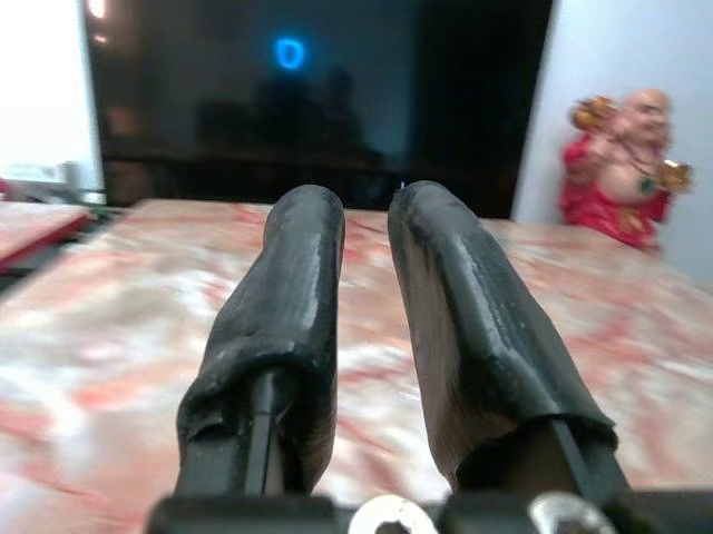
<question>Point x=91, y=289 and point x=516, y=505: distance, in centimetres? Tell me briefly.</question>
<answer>48.9 cm or so.</answer>
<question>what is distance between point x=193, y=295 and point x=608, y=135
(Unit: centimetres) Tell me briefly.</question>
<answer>Roughly 105.9 cm.</answer>
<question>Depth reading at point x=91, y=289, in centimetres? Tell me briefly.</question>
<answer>Roughly 45.4 cm from the viewpoint.</answer>
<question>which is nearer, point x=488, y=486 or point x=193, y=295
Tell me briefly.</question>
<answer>Point x=488, y=486 is in front.</answer>
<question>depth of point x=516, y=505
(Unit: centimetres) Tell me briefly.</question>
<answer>I'd estimate 6.0 cm.</answer>
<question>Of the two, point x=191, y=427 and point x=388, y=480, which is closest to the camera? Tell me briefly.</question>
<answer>Point x=191, y=427, it seems.</answer>
